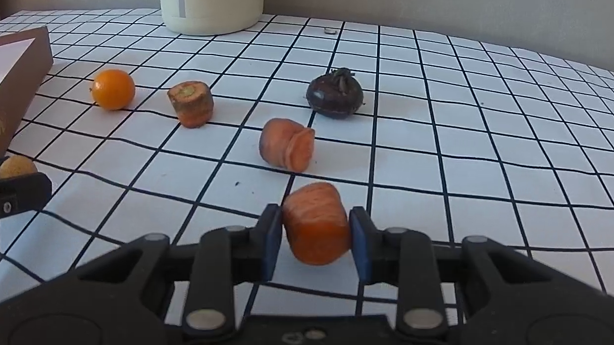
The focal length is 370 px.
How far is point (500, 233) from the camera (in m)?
0.190
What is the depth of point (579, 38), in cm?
45.9
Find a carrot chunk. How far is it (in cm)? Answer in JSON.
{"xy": [318, 222], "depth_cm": 13.2}
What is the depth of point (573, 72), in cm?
42.3
